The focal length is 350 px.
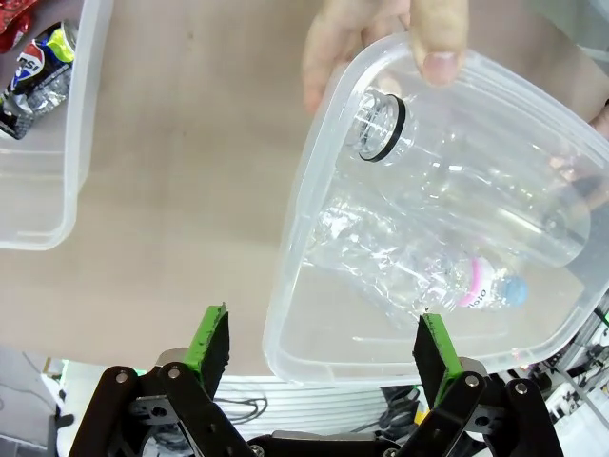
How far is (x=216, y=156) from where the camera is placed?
1.039ft

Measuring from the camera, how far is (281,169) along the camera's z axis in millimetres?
338

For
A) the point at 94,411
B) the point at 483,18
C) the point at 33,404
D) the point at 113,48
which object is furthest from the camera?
the point at 33,404

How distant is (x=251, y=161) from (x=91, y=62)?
7.07 inches

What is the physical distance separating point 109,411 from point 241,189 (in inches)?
10.83

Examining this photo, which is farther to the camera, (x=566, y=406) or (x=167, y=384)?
(x=566, y=406)

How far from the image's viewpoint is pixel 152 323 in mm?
392

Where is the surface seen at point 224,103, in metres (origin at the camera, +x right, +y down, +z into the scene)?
(-0.074, -0.119, 0.295)

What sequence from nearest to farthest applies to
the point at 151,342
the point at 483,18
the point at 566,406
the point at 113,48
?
the point at 113,48 < the point at 483,18 < the point at 151,342 < the point at 566,406

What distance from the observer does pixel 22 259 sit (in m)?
0.31

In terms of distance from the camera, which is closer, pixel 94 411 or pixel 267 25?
pixel 94 411

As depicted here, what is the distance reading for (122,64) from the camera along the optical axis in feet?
0.83

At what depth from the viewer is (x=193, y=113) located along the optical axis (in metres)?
0.29

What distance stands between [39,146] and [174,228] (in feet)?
0.56

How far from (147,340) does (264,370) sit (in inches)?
6.91

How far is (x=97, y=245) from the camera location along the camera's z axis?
1.078 ft

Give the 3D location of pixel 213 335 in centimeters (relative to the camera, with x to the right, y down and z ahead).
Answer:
(-3.5, 3.9, 12.5)

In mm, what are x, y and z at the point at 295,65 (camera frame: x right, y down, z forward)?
(-8, -154, 292)

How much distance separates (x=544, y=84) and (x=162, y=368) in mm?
509

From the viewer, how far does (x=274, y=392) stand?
0.73 meters

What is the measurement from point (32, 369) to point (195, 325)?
1862 mm

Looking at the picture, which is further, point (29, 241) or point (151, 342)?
point (151, 342)

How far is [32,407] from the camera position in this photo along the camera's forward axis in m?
1.55
